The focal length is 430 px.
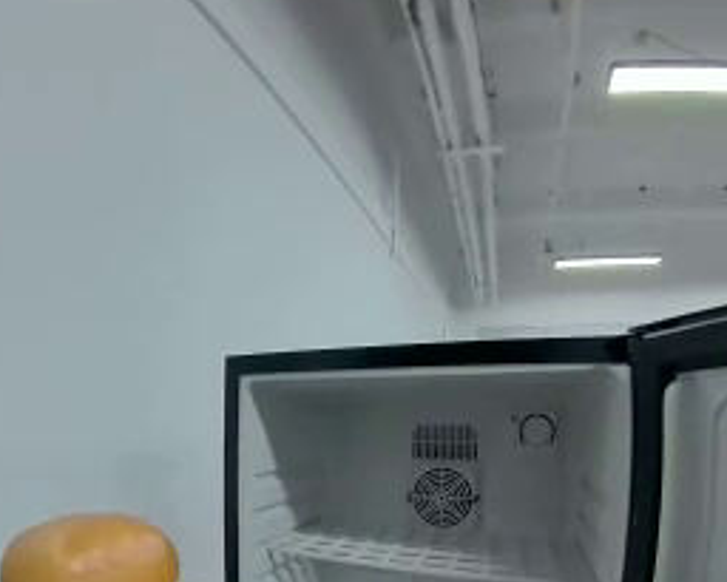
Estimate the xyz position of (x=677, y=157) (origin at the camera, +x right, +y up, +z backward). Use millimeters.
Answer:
(2593, 1206, -3242)

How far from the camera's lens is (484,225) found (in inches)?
136.29

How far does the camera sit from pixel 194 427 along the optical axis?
2.450ft

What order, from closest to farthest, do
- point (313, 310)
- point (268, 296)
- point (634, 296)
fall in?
1. point (268, 296)
2. point (313, 310)
3. point (634, 296)

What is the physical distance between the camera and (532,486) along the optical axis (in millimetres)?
477

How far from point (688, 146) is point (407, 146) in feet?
7.550

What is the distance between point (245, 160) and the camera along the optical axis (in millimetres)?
1050

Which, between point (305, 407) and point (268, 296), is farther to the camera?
point (268, 296)

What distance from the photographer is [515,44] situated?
2.607 m

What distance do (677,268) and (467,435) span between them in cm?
496.8

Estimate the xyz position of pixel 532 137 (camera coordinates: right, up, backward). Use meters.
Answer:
(1.352, 1.261, -3.410)

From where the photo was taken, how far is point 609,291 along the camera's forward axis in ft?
14.593

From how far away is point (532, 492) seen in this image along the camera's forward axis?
0.475m

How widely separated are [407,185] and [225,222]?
207.5 centimetres

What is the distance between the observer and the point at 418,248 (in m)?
3.021

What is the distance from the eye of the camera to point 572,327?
4489mm

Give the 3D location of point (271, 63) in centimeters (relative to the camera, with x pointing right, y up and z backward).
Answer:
(-25.9, 68.4, -123.4)

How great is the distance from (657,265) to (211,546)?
5081 millimetres

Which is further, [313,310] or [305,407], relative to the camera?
[313,310]

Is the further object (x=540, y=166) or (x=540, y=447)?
(x=540, y=166)

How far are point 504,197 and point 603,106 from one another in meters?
1.453

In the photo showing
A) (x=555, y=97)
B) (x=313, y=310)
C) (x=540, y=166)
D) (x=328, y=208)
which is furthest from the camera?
(x=540, y=166)

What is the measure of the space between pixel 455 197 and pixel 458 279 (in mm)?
1658
